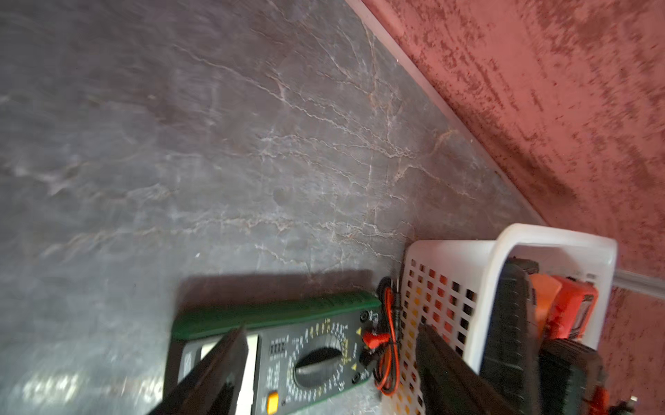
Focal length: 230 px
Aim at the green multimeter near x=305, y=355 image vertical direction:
down
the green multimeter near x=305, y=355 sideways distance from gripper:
19 mm to the left
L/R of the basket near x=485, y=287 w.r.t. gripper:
right
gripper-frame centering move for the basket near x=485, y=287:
101 mm to the right, 25 mm down
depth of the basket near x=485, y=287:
152 mm
